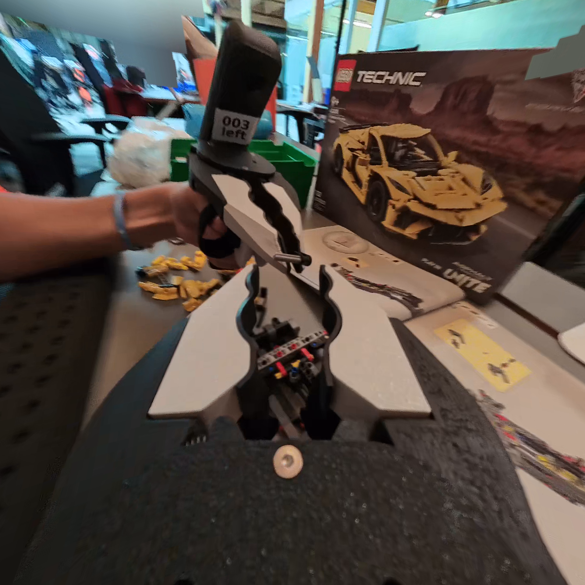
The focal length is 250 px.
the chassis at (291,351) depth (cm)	22.7
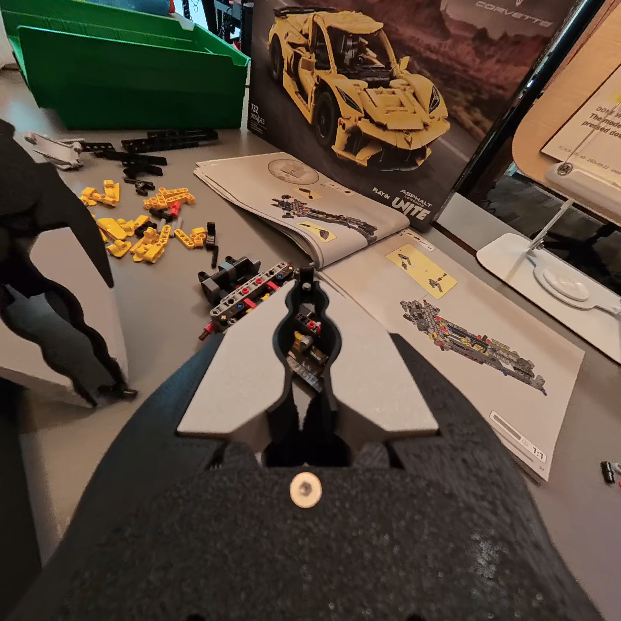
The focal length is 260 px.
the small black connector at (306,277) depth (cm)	14.2
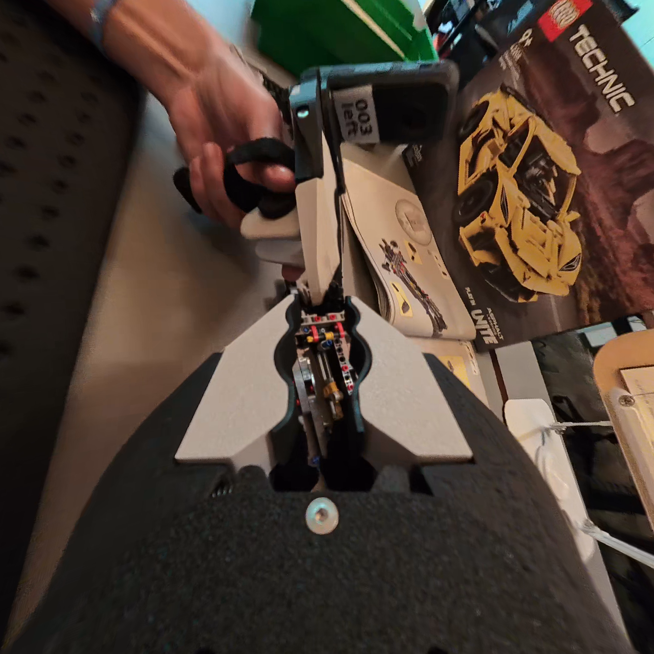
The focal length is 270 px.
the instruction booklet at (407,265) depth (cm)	38.1
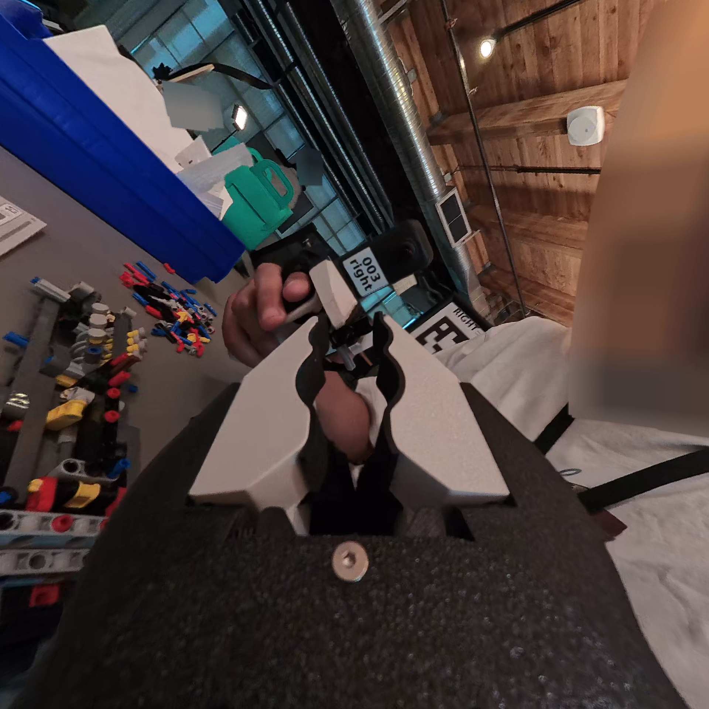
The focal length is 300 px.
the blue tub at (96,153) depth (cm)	31.5
